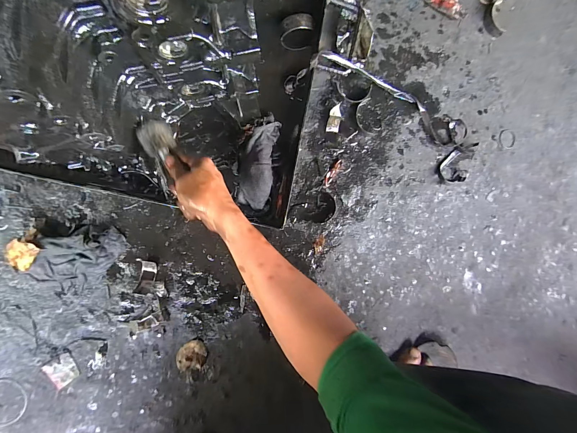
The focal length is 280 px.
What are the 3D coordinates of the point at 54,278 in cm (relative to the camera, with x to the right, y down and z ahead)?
(-39.6, 10.5, 47.2)

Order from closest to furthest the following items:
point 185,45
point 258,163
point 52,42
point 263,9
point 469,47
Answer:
point 52,42, point 185,45, point 258,163, point 263,9, point 469,47

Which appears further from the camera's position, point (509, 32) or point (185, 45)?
point (509, 32)

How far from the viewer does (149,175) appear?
471 millimetres

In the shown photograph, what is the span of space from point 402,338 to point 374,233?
0.22m

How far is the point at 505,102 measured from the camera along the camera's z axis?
61.1 centimetres

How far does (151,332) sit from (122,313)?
6.1 centimetres

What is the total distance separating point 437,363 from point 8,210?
831 mm

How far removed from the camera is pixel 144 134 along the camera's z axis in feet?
1.34

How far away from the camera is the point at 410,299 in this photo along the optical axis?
57.3cm

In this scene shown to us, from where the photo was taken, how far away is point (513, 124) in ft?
1.99

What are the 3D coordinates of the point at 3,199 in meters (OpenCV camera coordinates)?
(-0.479, -0.029, 0.468)

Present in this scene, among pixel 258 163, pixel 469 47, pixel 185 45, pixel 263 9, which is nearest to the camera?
pixel 185 45

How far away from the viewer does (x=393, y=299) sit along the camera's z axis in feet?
1.86

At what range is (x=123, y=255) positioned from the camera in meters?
0.49

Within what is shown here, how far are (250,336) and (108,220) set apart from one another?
0.33 m

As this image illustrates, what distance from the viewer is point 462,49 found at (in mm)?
597

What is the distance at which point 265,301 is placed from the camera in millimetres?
330

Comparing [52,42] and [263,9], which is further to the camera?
[263,9]

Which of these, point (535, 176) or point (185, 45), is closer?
point (185, 45)

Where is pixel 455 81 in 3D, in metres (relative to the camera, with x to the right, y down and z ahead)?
(0.357, -0.289, 0.596)

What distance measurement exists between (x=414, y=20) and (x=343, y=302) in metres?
0.60

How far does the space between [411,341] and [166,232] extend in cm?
52.6
